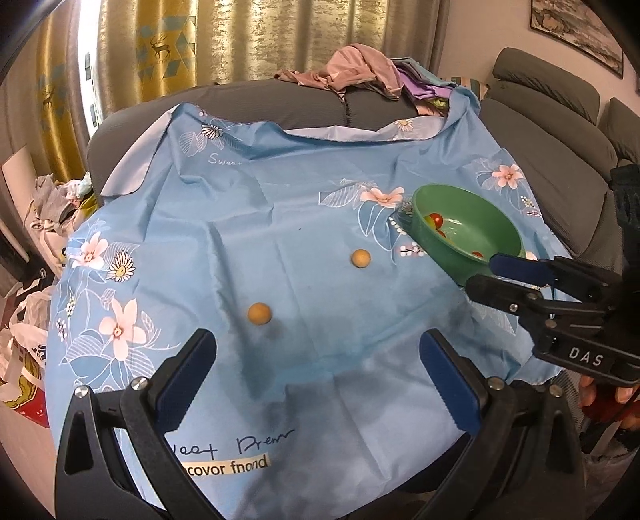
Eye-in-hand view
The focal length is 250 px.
Prompt: In this picture, how far from the camera is the blue floral cloth at pixel 248,224? A rough figure will do.
Response: 37 cm.

Prompt: Give the 3D distance separating the point at 371,66 and the blue floral cloth at pixel 248,224. A rough figure will do.
Response: 63 cm.

Prompt: Please determine how far apart the point at 457,118 and the point at 283,229 are. A rough figure will do.
Response: 71 cm.

Prompt: Compare the depth of the point at 283,229 and the point at 457,118; which is closer to the camera?
Response: The point at 283,229.

Prompt: Estimate depth: the point at 371,66. A rough figure will do.
Response: 56 cm.

